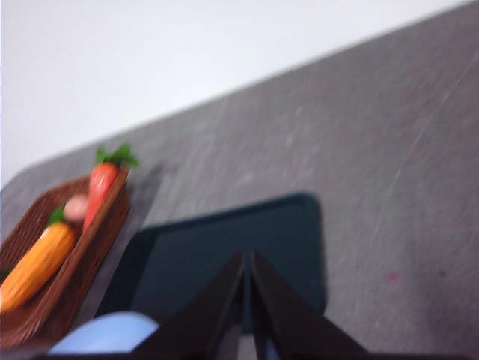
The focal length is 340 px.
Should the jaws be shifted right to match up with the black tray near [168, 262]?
No

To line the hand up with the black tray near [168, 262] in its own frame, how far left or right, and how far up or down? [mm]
94 mm left / 172 mm down.

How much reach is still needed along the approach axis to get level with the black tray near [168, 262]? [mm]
244 mm forward.

